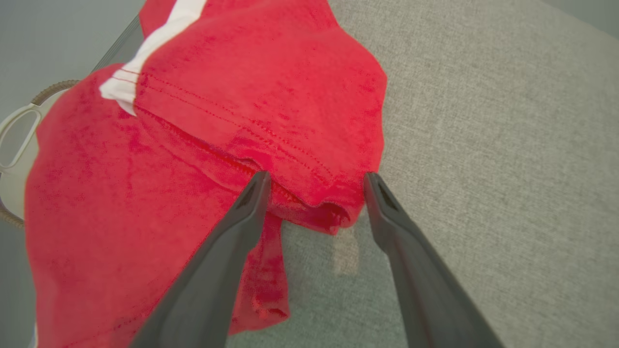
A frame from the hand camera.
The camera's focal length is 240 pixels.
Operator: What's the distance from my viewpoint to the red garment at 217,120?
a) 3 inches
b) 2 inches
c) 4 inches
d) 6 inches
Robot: c)
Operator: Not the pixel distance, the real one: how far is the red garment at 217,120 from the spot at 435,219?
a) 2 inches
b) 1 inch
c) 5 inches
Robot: c)
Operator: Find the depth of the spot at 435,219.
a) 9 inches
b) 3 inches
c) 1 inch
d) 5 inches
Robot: d)
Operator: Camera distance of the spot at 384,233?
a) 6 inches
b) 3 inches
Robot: b)
